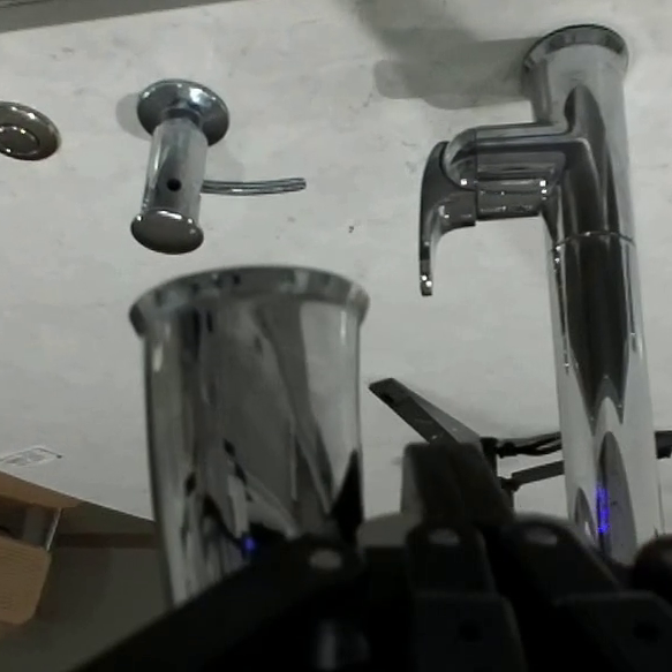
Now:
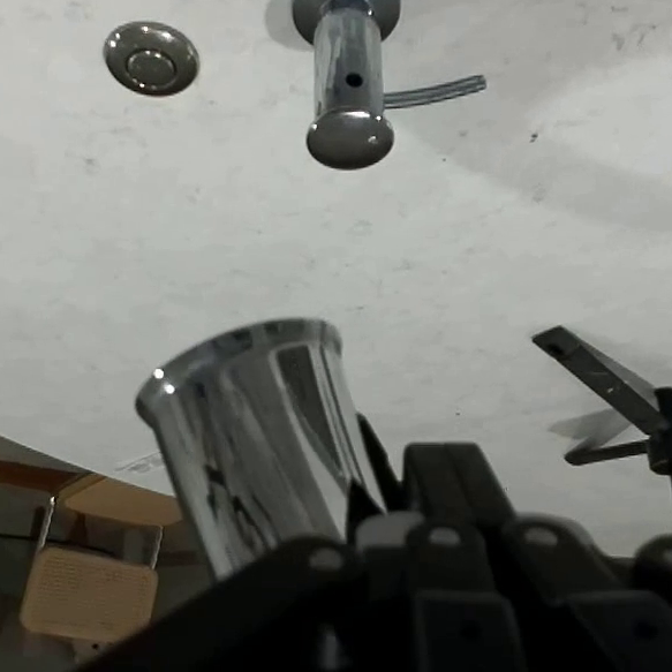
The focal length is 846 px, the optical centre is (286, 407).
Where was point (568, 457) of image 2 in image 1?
hidden
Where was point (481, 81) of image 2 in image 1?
[301, 182]
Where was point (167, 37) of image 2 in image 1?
[32, 117]
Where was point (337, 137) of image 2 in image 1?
[156, 230]
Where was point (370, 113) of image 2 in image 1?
[183, 215]
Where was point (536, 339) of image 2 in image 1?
[371, 387]
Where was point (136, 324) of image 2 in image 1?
[11, 337]
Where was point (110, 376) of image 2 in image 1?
out of view
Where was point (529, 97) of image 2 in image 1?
[343, 198]
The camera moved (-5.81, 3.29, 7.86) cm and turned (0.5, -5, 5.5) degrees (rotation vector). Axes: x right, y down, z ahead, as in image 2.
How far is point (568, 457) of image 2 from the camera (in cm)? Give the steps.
In image 1: hidden, so can't triangulate
Depth: about 93.0 cm
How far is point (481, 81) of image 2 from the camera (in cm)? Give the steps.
In image 1: (301, 182)
Lens distortion: small
With the camera's turn undone = (301, 182) rotated by (-0.5, 5, -5.5) degrees = (354, 185)
Shift in x = 354 - 481 = -127 px
Pixels from centre = 354 - 286 = 68 px
Depth = (focal length * move right - pixels from centre * move ahead) / shift = (846 * (-5.81) - 68 * 7.86) / (-127) = (-4915.26 - 534.48) / (-127) = -5449.74 / (-127) = 42.9 cm
